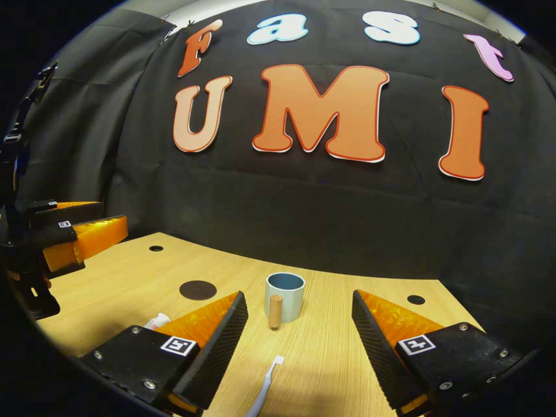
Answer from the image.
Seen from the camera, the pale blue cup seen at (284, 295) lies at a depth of 36.4 cm.
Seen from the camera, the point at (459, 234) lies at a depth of 43.1 cm.
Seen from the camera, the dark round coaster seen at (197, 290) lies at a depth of 46.1 cm.
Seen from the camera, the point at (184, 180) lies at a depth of 74.0 cm.
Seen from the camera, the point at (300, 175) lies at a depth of 56.7 cm.
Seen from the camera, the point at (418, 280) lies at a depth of 52.3 cm.
